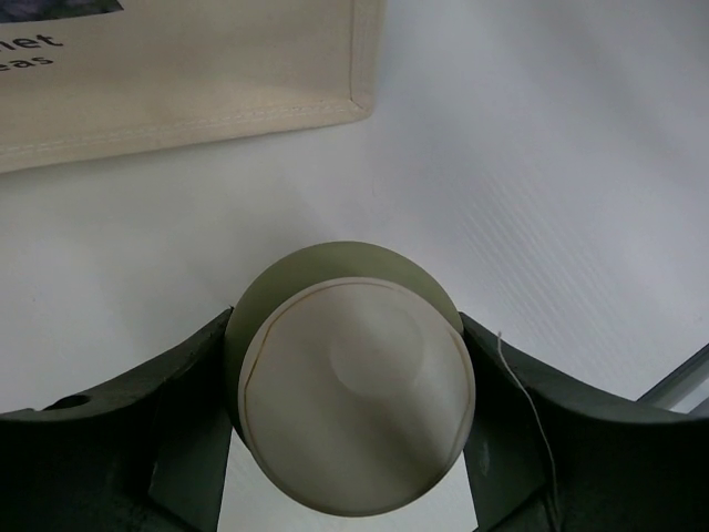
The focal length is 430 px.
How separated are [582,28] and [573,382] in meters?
0.258

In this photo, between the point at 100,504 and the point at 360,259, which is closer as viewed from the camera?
the point at 100,504

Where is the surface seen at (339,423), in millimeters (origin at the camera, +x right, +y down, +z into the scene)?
(-3, 29, 83)

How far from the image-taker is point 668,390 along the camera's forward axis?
0.248m

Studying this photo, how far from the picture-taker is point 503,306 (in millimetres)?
244

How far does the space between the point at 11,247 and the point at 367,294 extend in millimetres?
233

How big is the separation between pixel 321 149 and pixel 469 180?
0.281 ft

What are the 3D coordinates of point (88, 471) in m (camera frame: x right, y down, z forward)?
(-0.038, 0.029, 0.061)

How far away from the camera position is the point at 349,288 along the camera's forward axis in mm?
86

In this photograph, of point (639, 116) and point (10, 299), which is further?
point (639, 116)

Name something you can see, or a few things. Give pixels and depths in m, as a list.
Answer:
- upright sage-green bottle (355,399): 0.083 m

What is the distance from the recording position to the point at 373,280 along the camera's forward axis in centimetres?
8.6

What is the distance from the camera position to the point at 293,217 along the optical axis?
23.8 centimetres

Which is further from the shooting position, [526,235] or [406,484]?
[526,235]

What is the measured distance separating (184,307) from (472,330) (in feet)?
0.547

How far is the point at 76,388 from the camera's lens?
0.225 m

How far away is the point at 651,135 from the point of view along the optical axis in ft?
0.843

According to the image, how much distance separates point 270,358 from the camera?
8.4 cm
